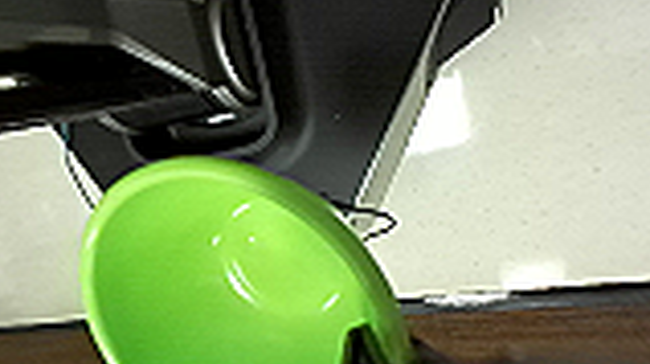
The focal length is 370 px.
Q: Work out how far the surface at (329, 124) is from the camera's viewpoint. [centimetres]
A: 40.0 cm
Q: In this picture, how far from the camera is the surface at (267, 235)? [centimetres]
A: 17.1 cm
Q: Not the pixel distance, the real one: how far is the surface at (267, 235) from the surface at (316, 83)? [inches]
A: 10.3 in
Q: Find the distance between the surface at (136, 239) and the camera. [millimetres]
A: 155 mm
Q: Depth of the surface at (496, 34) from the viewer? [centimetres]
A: 62.8 cm
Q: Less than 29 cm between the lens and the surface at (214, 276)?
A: Yes
